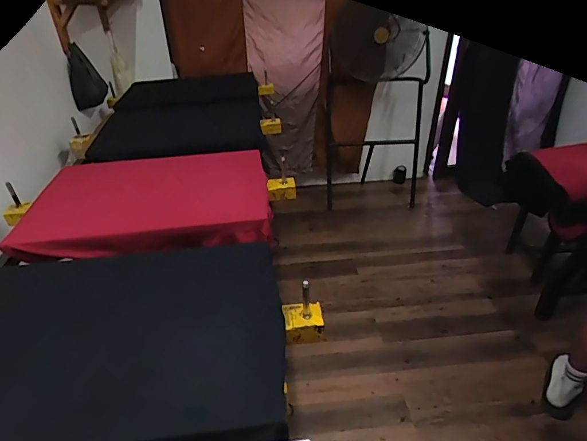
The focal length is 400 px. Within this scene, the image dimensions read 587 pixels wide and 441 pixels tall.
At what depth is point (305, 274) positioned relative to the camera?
210.1 cm

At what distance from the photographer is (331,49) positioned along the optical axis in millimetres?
1889

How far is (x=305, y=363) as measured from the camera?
1.574 m

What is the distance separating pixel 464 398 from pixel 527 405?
0.228 meters

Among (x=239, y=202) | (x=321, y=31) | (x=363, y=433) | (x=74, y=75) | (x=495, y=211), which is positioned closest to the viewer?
(x=239, y=202)

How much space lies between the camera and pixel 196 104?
4.744 feet

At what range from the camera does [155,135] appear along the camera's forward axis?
1526mm

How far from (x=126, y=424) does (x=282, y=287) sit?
55.07 inches

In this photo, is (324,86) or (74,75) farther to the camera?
(324,86)

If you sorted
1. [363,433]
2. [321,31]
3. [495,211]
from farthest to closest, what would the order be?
[495,211] → [321,31] → [363,433]

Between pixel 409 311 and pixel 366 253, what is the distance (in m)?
0.423

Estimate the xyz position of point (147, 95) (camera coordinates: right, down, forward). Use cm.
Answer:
(-55.6, -47.5, 151.1)

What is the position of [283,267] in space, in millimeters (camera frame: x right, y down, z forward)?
(-54, 253, 2145)

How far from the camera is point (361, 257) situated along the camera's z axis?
210.2 cm

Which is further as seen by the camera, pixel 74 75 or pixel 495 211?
pixel 495 211

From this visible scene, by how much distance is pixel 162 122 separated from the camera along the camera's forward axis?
4.924 ft

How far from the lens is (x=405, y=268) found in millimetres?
2047

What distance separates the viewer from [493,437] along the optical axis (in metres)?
1.313

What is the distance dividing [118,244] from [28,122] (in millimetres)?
1068

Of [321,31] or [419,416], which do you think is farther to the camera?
[321,31]

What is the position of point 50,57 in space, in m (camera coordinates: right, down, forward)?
(-0.964, -0.645, 1.573)

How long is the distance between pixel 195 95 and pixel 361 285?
44.99 inches

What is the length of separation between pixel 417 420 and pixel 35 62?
1972 mm
